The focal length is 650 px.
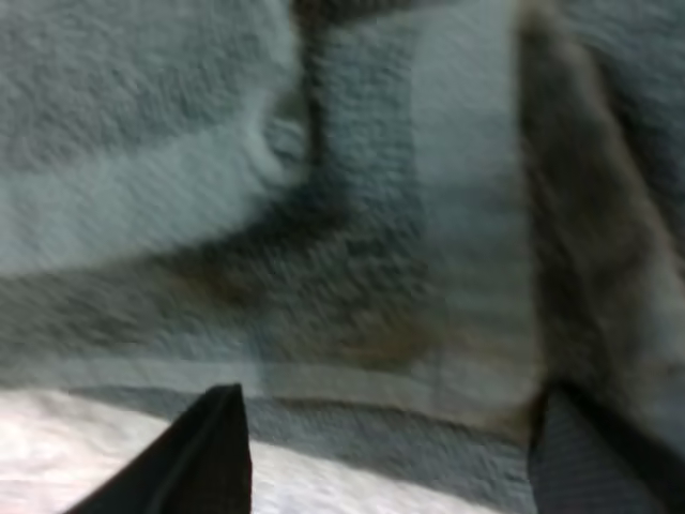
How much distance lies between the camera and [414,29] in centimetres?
10.8

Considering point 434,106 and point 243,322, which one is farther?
point 243,322

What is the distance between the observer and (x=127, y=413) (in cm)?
16.1

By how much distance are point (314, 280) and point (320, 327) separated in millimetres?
10

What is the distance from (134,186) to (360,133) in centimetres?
4.6

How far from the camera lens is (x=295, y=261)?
126 millimetres

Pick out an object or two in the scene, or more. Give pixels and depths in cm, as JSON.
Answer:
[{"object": "towel", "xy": [354, 213], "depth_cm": 11.9}]

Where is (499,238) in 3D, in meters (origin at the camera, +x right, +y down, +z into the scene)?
(0.025, -0.005, 0.111)

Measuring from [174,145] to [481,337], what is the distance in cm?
6.9

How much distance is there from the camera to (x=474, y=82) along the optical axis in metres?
0.106

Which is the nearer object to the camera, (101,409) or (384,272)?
(384,272)

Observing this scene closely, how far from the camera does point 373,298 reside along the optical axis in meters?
0.124

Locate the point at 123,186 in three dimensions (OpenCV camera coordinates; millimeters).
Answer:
(-44, -16, 129)

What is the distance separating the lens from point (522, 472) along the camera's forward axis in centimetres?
13.0

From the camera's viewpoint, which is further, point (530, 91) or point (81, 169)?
point (81, 169)

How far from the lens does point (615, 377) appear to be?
0.374 ft

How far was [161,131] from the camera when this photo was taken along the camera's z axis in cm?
12.7
